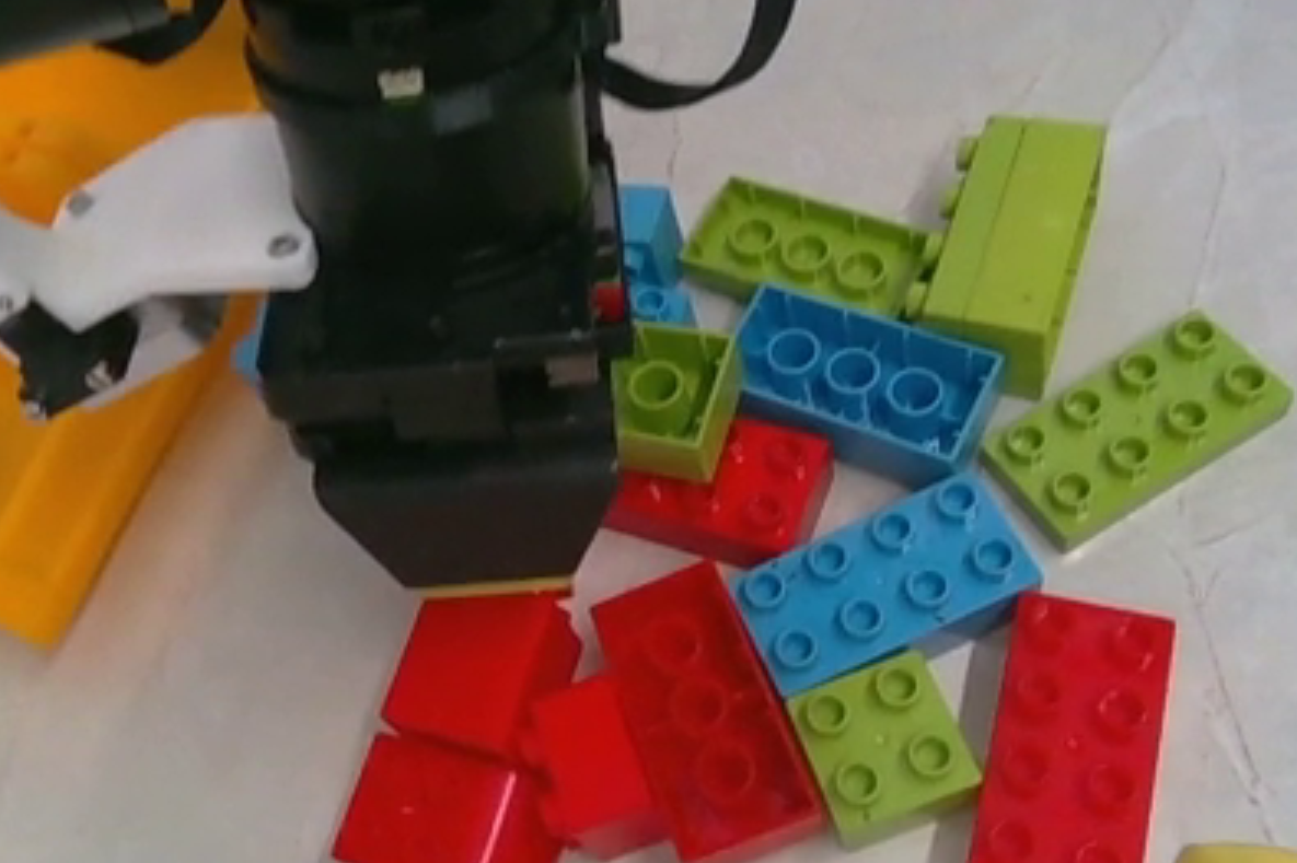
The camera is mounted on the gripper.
1. What's the actual width across the small green brick at (1187, 395)? Use millimeters. Roughly is fine.
It measures about 33 millimeters.
2. Compute the depth of the small green brick at (1187, 395) in camera coordinates. Use millimeters. Roughly is fine.
Roughly 303 millimeters from the viewpoint.
3. longest dimension the blue lego brick at (930, 572)
Use millimeters. Roughly is fine.
I'd put the blue lego brick at (930, 572) at 63 millimeters.
4. From this vantage point, how far off is the blue lego brick at (930, 572)? Use millimeters. Roughly is fine.
Somewhere near 287 millimeters.
5. How far does the small green brick at (1187, 395) extend at its longest? Use millimeters. Roughly is fine.
Around 63 millimeters long.
